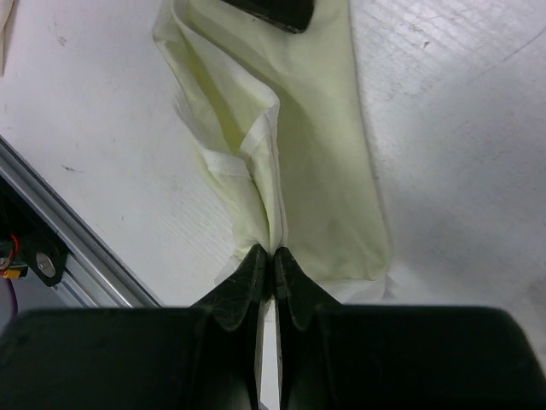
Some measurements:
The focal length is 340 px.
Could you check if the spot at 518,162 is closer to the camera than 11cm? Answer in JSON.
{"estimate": false}

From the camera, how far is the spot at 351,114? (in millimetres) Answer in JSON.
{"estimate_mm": 169}

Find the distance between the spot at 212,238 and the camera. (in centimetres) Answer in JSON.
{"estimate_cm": 24.5}

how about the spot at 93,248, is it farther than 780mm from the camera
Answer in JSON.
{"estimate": false}

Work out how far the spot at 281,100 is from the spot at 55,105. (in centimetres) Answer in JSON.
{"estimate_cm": 21.6}

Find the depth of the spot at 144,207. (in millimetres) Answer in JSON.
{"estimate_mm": 269}

